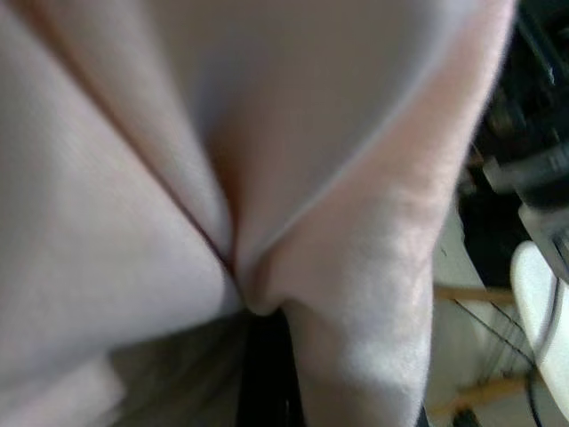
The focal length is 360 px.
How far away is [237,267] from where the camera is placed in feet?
0.24

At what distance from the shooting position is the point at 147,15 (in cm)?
8.7

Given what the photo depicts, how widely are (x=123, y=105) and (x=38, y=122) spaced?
0.02 meters

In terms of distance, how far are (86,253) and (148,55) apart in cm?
4.7

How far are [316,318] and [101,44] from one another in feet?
0.24

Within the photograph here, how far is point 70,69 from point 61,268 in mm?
44

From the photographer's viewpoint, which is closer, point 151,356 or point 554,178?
point 151,356

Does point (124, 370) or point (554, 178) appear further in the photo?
point (554, 178)

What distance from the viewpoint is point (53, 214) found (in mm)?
80

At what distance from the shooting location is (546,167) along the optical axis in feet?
0.54

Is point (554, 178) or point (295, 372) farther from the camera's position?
point (554, 178)

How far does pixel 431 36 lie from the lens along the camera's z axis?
0.236 ft

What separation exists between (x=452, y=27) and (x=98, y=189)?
0.264 feet

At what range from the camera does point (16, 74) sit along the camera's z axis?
0.252ft

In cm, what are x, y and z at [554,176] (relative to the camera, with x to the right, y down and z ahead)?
(12.3, -1.6, 16.6)

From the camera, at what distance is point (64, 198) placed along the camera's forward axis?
0.08 metres

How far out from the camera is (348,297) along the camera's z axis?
0.203 feet

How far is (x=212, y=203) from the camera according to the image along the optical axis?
6.7 centimetres

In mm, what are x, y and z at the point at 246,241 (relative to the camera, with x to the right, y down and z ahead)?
(-8, 6, 69)

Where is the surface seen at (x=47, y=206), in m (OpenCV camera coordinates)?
(-0.053, -0.001, 0.080)

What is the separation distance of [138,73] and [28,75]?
0.02 metres
